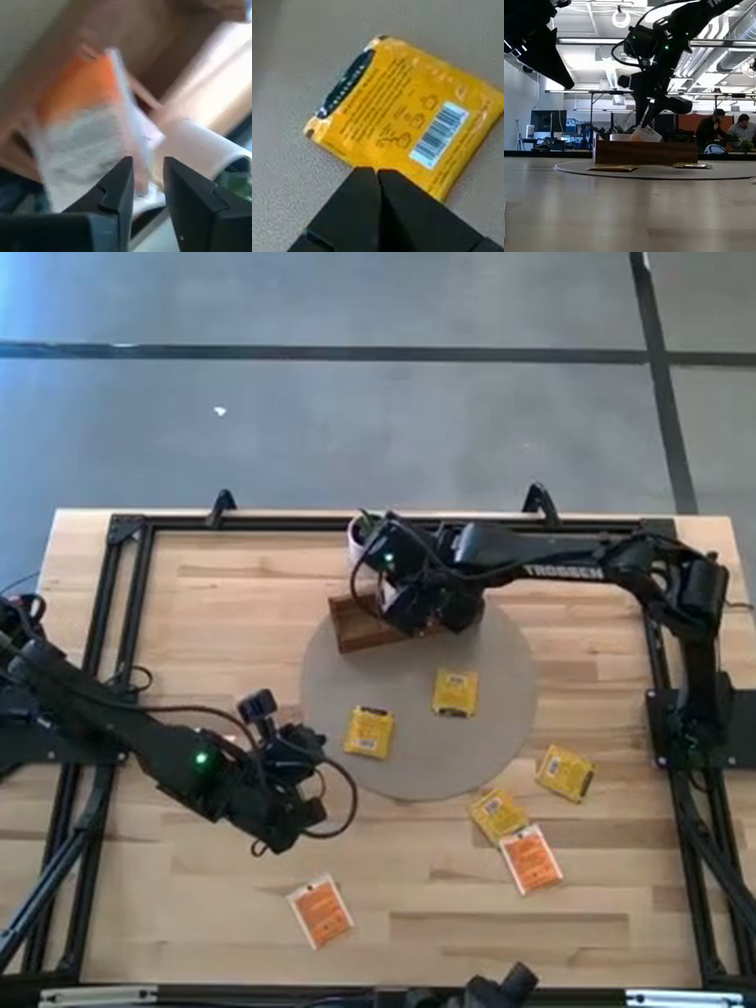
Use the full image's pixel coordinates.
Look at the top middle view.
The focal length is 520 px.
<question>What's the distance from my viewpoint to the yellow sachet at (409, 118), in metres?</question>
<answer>0.246 m</answer>
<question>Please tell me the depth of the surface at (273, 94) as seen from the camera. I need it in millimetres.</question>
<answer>277 mm</answer>
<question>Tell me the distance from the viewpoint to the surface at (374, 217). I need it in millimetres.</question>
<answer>82 mm</answer>
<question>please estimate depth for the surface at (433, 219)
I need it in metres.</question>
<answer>0.083 m</answer>
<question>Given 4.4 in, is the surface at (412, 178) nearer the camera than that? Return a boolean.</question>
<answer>False</answer>
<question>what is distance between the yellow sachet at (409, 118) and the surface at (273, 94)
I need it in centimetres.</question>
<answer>7.8 cm</answer>
